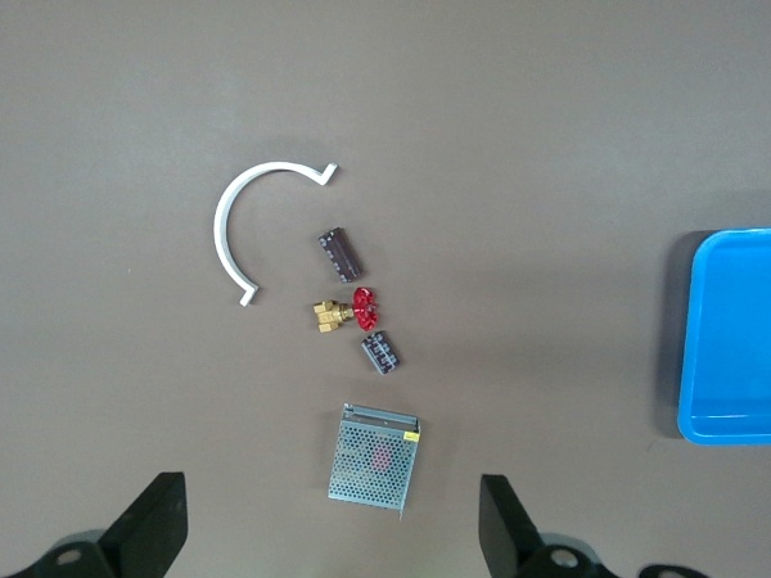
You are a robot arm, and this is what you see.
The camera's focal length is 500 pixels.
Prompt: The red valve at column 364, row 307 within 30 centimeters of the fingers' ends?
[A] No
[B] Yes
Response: A

